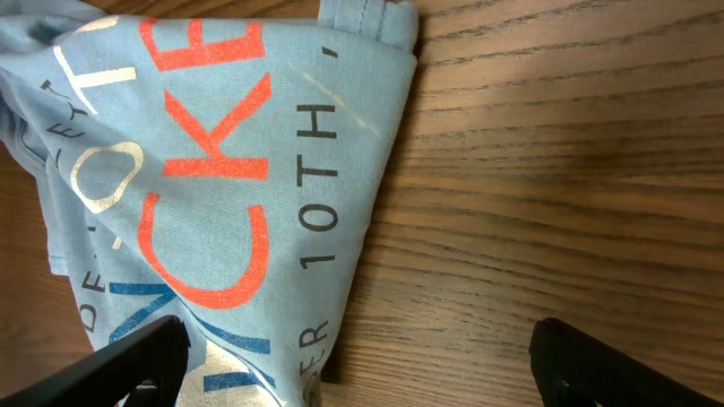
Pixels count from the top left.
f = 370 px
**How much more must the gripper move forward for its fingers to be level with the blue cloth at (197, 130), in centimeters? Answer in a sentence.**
Ignoring sideways offset, the blue cloth at (197, 130) is ahead of the fingertips along the tool axis by 8.9 cm.

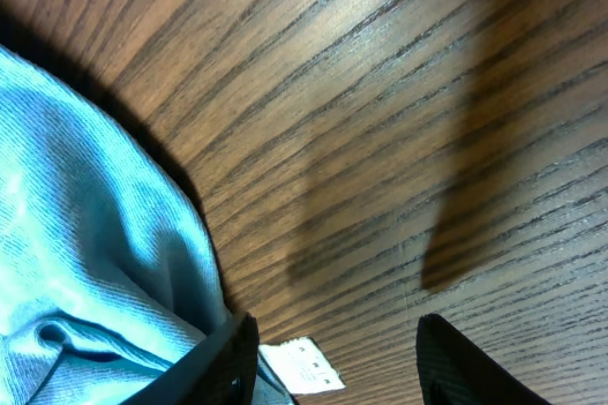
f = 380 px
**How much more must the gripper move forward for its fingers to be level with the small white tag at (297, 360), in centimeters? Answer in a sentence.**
Ignoring sideways offset, the small white tag at (297, 360) is ahead of the fingertips along the tool axis by 2.5 cm.

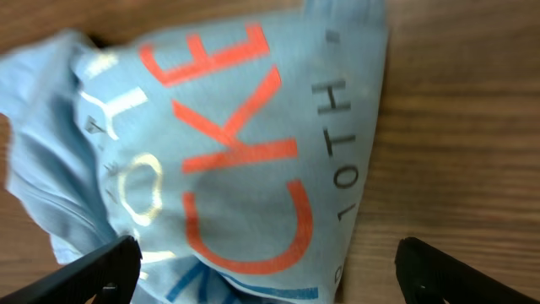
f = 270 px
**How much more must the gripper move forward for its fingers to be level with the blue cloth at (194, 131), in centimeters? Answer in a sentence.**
Ignoring sideways offset, the blue cloth at (194, 131) is ahead of the fingertips along the tool axis by 5.0 cm.

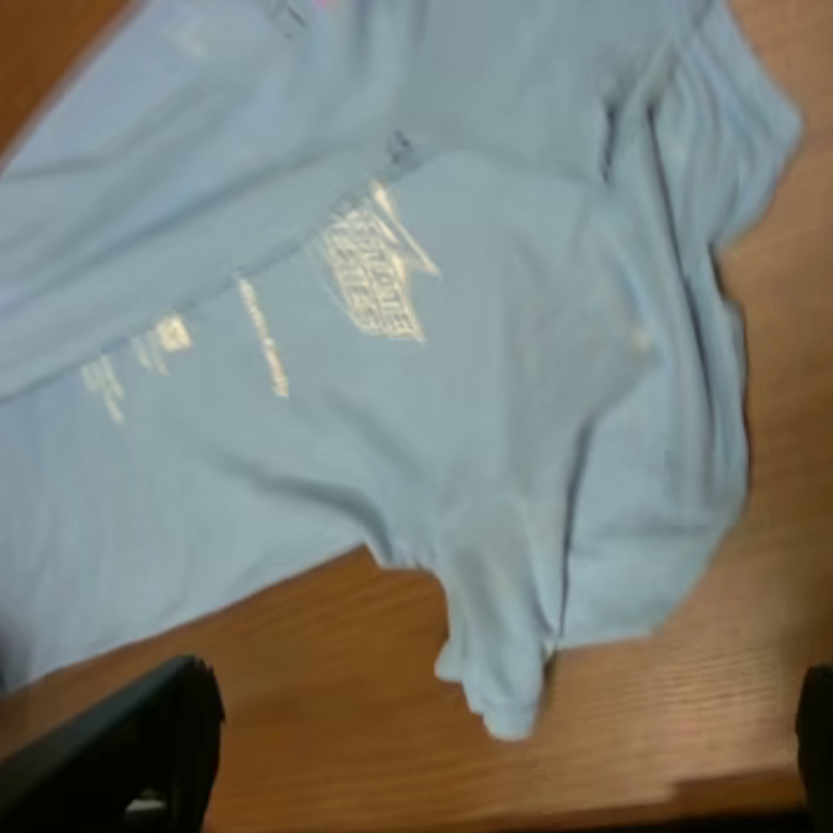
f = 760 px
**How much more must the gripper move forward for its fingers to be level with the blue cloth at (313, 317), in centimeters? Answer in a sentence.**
Ignoring sideways offset, the blue cloth at (313, 317) is ahead of the fingertips along the tool axis by 30.9 cm.

